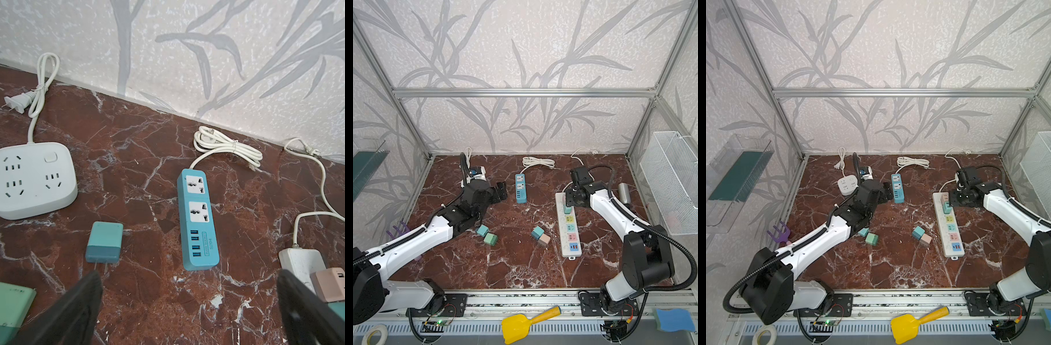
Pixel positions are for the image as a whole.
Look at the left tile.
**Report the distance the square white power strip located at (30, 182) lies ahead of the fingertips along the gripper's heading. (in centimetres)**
16.9 cm

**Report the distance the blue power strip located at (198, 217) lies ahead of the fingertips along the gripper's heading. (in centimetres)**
19.2 cm

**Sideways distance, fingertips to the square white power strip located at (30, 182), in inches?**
left 8.3 in

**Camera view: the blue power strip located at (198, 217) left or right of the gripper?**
right

